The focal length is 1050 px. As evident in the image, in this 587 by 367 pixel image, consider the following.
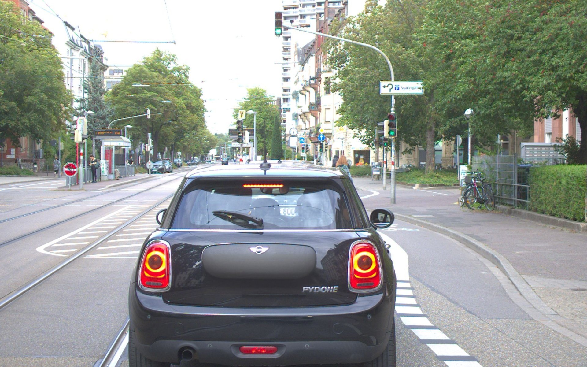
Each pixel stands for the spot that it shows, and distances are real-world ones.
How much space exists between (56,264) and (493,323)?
734 cm

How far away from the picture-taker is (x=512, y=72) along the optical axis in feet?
69.8

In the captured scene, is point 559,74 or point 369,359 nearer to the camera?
point 369,359

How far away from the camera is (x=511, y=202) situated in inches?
1082

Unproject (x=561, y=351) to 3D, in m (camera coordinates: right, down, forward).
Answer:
(2.20, 1.39, 8.53)

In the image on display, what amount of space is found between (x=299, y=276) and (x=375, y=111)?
61123 mm

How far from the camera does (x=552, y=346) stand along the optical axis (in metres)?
8.71

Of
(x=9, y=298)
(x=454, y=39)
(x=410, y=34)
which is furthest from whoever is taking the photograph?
(x=410, y=34)

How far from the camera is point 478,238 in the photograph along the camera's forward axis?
18871 millimetres

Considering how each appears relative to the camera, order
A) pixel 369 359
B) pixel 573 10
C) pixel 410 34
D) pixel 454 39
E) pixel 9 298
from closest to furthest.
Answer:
pixel 369 359
pixel 9 298
pixel 573 10
pixel 454 39
pixel 410 34

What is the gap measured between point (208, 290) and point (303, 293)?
0.58m

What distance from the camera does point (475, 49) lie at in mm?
21755

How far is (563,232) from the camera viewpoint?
19.9 m

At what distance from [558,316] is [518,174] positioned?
1662 centimetres

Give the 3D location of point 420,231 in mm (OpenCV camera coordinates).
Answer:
(2700, 1078, 21858)

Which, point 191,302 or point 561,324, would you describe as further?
point 561,324

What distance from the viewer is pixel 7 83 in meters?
76.5

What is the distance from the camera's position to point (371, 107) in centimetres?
6757

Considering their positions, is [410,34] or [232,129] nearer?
[410,34]

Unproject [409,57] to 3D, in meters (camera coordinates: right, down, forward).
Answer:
(6.28, -6.45, 55.62)

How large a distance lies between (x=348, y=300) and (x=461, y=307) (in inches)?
191

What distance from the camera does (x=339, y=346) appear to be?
616cm

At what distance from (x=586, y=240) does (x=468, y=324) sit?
28.8 ft
